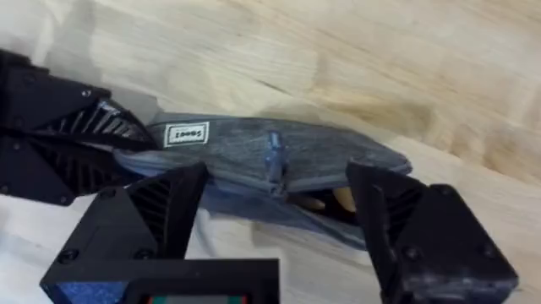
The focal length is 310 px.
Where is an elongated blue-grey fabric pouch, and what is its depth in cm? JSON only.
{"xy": [288, 157], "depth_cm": 23.6}
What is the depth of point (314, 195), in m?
0.240
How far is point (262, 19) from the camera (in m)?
0.293
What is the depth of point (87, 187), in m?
0.230
